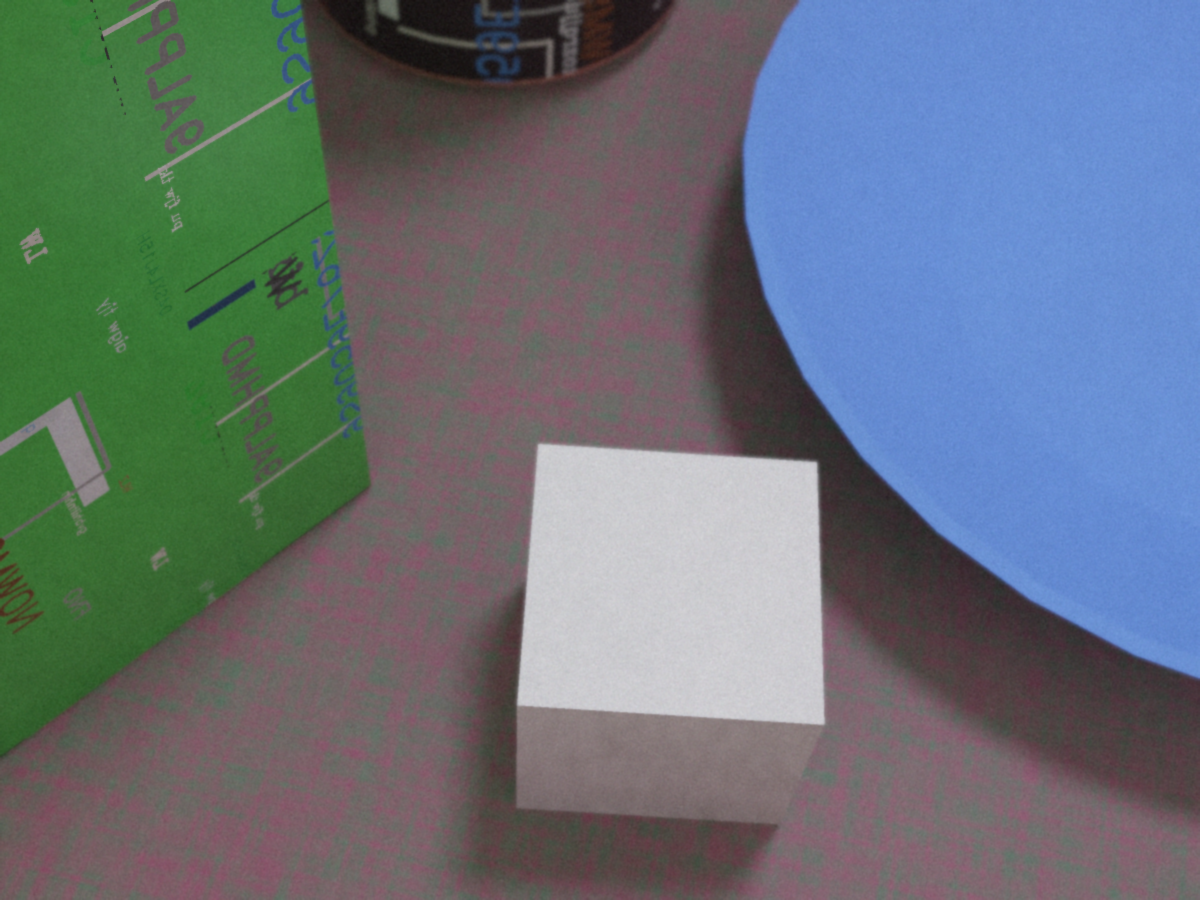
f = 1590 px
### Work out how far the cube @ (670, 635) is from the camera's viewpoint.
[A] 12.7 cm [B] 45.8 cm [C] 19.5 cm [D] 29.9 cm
C

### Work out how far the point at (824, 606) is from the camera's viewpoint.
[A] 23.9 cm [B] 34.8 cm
A

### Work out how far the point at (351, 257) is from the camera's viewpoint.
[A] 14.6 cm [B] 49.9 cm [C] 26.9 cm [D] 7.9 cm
C

